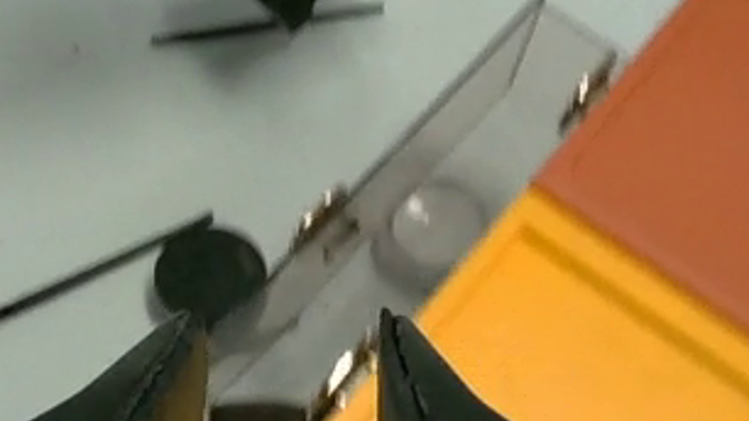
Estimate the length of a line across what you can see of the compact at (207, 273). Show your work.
True span ≈ 6.1 cm
Endpoints: (159, 254), (259, 295)
Span in the image = √((259 - 159)² + (295 - 254)²) = 108 px
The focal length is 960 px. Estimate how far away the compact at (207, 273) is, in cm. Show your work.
Distance = focal length · true span / span in the image = 960 · 6.1 / 108 = 54.2 cm
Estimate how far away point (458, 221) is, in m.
0.564
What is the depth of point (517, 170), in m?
0.621
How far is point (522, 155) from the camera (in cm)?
62.8
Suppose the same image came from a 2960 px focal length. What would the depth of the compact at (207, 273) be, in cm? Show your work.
Distance = focal length · true span / span in the image = 2960 · 6.1 / 108 = 167.2 cm
